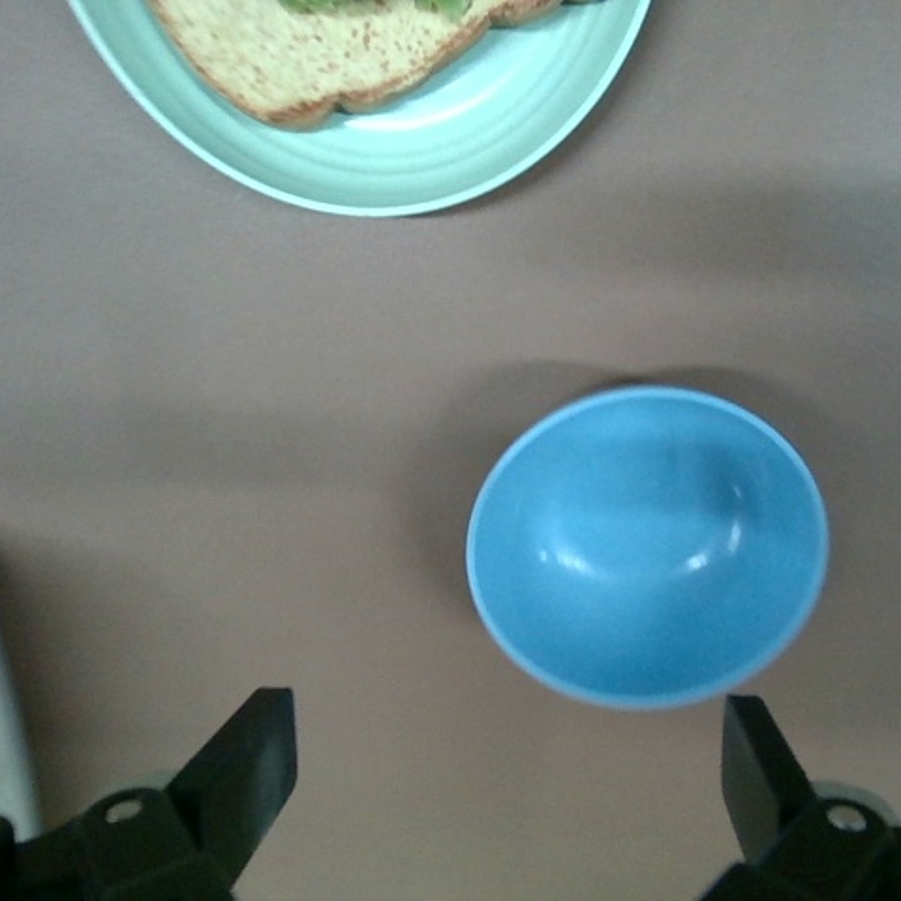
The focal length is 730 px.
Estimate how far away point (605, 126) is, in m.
0.271
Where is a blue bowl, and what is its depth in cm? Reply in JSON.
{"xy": [648, 535], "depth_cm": 32.4}
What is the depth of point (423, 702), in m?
0.367
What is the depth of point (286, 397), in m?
0.310
